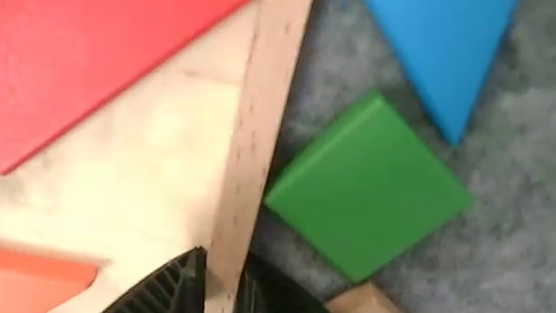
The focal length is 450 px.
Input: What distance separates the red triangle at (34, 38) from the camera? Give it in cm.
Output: 9.1cm
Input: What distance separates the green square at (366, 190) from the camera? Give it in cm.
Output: 10.2cm
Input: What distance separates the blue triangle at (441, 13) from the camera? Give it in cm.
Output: 8.4cm
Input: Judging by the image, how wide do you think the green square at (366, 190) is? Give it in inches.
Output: 1.3in
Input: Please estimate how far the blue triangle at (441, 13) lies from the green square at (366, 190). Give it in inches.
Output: 1.5in
